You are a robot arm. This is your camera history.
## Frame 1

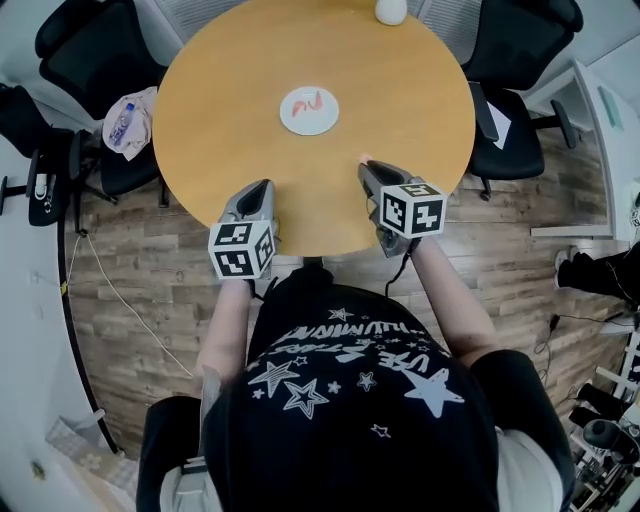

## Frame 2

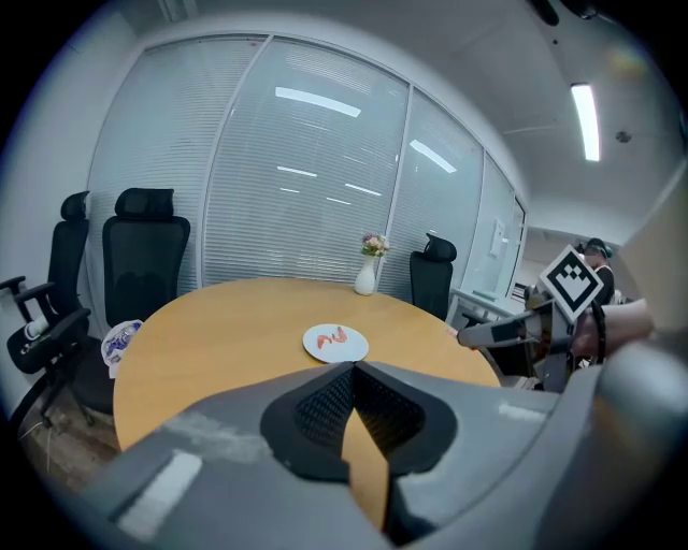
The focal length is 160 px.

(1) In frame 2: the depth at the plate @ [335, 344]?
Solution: Roughly 361 mm
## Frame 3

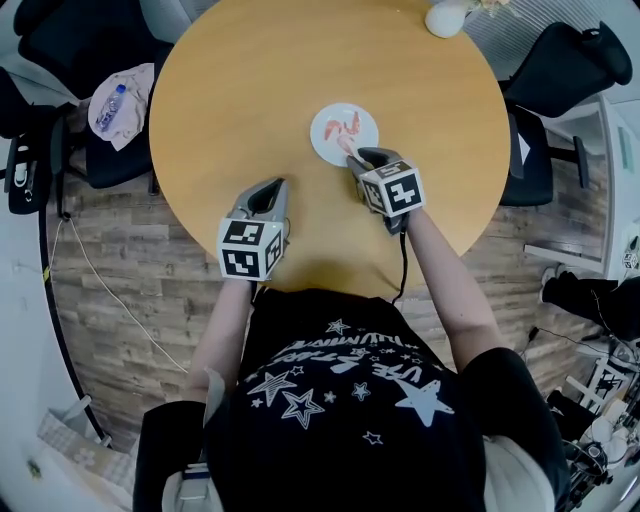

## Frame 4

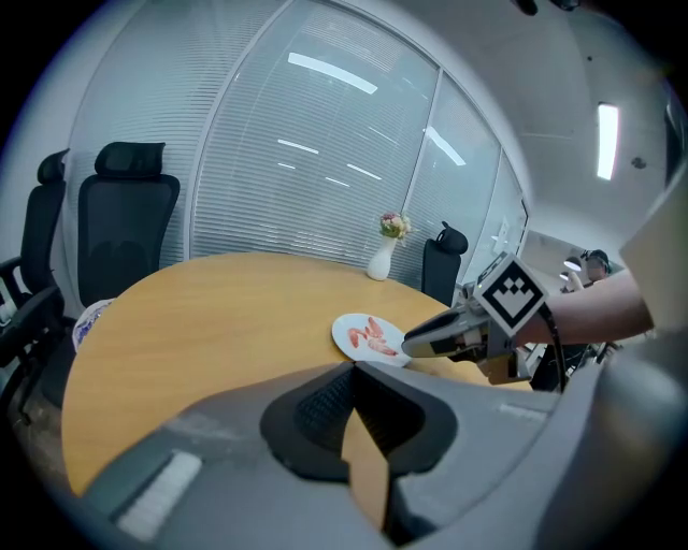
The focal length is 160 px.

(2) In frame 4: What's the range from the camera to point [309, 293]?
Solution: Roughly 404 mm
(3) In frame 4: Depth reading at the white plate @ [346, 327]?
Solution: Roughly 294 mm
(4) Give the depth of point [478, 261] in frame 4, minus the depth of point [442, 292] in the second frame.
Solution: 388 mm
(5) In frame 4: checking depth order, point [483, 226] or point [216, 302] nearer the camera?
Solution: Point [216, 302]
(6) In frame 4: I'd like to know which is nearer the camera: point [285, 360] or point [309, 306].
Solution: Point [285, 360]
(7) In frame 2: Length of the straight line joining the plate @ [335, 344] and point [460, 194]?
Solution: Roughly 1580 mm
